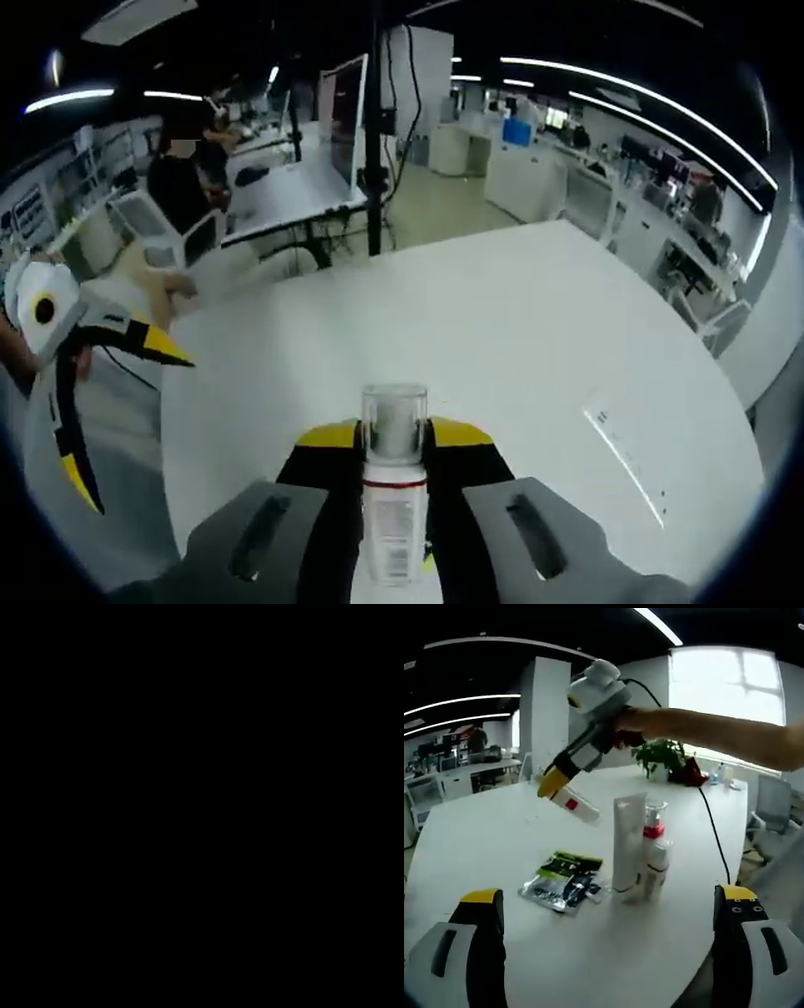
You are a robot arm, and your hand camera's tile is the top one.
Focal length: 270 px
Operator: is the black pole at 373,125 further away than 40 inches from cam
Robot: no
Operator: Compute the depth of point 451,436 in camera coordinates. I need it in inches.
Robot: 3.6
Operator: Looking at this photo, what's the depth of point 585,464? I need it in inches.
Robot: 9.3
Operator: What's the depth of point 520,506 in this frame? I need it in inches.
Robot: 1.7
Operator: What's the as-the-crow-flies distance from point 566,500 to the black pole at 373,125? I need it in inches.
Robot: 28.0
